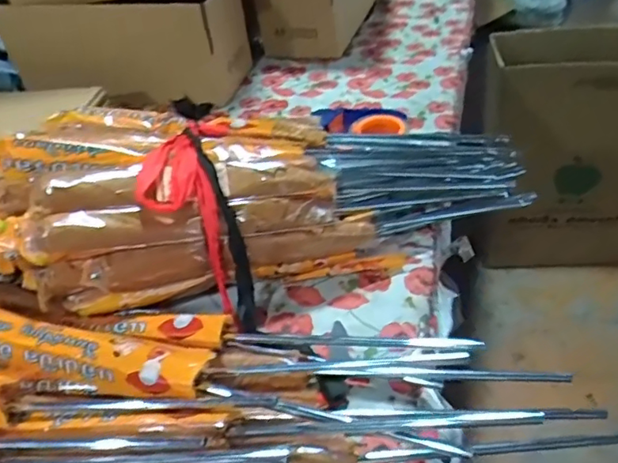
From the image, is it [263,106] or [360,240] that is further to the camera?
[263,106]

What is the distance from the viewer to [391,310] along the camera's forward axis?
64.6 centimetres

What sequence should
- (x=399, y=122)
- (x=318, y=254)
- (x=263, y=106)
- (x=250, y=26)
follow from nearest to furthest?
(x=318, y=254) < (x=399, y=122) < (x=263, y=106) < (x=250, y=26)

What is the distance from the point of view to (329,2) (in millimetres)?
1082

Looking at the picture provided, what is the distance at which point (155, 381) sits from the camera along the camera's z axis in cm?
50.6

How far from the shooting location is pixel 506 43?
130.9 centimetres

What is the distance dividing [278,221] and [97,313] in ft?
0.71

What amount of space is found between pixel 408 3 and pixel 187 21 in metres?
0.59

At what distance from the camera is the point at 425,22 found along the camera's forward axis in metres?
1.24

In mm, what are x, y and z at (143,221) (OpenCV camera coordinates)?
(-167, -10, 585)

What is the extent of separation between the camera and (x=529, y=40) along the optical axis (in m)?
1.24

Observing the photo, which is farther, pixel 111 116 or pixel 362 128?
pixel 362 128

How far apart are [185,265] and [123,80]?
2.053 feet

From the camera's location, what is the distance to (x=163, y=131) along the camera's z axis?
68.0 centimetres

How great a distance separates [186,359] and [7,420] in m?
0.17

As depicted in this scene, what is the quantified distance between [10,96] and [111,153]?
22.45 inches

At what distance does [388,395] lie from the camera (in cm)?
56.5

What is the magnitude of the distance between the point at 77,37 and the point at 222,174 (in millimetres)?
646

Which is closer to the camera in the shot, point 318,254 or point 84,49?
point 318,254

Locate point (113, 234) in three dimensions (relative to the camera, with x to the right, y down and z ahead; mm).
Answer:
(-193, 3, 574)

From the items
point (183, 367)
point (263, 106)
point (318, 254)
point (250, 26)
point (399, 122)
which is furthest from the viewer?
point (250, 26)

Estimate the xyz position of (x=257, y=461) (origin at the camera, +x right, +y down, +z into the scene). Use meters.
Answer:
(-0.043, 0.193, 0.476)

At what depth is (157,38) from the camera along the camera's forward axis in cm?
103.9
